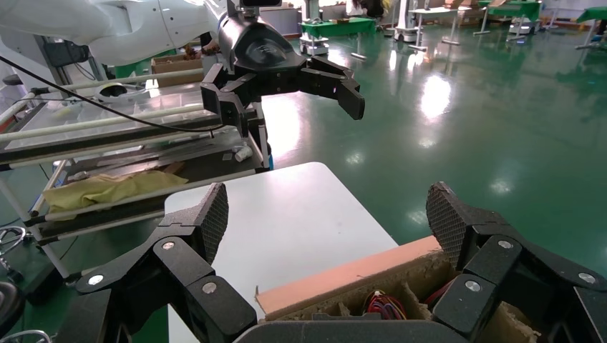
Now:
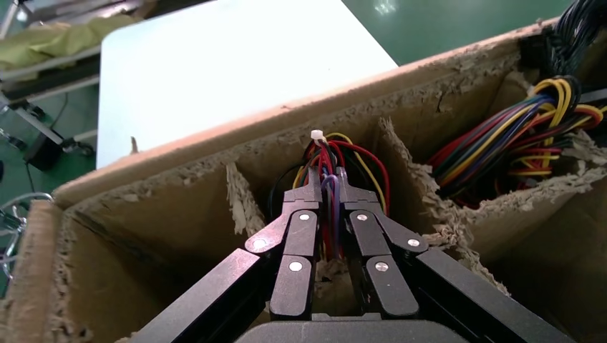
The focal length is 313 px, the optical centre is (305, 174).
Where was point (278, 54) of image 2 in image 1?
[302, 220]
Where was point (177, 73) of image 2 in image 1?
[228, 230]
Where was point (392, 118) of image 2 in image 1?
[407, 281]
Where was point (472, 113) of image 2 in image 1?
[439, 277]
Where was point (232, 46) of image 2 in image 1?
[268, 212]
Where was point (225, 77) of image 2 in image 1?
[265, 235]
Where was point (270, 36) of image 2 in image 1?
[295, 206]
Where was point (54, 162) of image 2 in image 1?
[49, 297]
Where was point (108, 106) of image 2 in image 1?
hidden
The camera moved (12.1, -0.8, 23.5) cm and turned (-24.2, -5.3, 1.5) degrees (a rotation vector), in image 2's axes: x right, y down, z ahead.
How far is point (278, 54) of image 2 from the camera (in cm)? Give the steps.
Match in image 1: (302, 220)
Lens distortion: small
Corrected for the turn = (302, 220) rotated by (24.2, 5.3, -1.5) degrees = (331, 85)
Parallax in x = 331 − 278 = 53 px
Pixels from centre = 331 − 305 = 26 px
Depth = (focal length × move right − pixels from centre × move ahead) ÷ parallax = (313 × 12.1 − 26 × 23.5) ÷ 53 = (3787.3 − 611) ÷ 53 = 3176.3 ÷ 53 = 59.9 cm
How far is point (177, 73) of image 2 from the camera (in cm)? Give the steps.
Match in image 1: (228, 230)
Lens distortion: small
Corrected for the turn = (228, 230) rotated by (24.2, 5.3, -1.5) degrees = (257, 97)
Parallax in x = 257 − 177 = 80 px
Pixels from centre = 257 − 305 = -48 px
Depth = (focal length × move right − pixels from centre × move ahead) ÷ parallax = (313 × 12.1 − (-48) × 23.5) ÷ 80 = (3787.3 − (-1128)) ÷ 80 = 4915.3 ÷ 80 = 61.4 cm
